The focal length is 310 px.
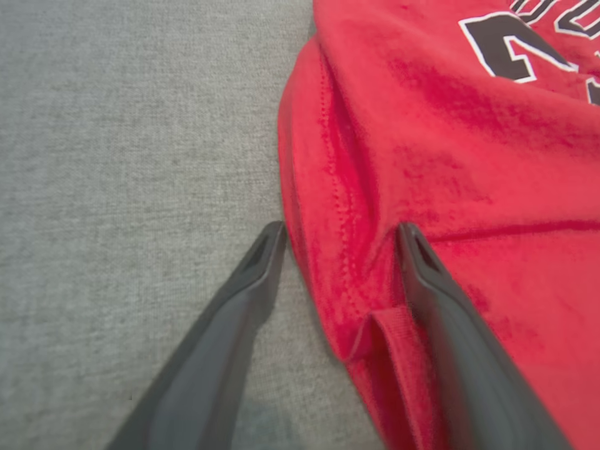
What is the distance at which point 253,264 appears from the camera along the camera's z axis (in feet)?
0.286

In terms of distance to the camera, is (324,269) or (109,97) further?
(109,97)

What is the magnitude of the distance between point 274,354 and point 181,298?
0.029m

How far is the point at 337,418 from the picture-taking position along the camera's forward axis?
7.5 centimetres

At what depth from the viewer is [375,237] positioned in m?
0.096

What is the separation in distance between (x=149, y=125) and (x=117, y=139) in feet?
0.037

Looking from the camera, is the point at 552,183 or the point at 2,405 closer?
the point at 2,405

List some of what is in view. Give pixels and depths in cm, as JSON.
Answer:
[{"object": "red cloth", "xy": [557, 219], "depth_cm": 10.5}]

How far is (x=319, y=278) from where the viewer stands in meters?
0.088

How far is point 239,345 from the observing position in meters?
0.072

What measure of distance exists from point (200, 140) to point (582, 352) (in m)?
0.146

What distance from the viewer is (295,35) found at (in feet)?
0.516

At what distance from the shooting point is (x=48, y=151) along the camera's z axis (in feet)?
0.341

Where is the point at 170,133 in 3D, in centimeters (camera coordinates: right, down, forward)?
(-4.6, -3.3, 11.2)

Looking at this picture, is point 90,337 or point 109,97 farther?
point 109,97

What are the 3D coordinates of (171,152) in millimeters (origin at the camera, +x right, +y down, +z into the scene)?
(-44, -25, 108)

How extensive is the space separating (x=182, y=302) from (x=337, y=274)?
0.043 m

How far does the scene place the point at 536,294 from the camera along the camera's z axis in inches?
3.69
